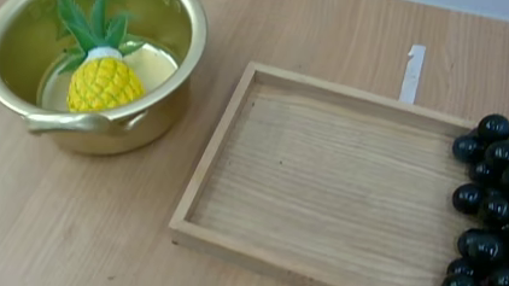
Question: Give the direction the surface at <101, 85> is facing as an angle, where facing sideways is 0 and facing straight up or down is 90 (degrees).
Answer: 87

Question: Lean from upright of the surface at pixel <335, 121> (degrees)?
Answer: 90

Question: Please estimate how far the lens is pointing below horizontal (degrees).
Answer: 55

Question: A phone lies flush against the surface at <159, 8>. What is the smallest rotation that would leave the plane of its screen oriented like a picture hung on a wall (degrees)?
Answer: 7

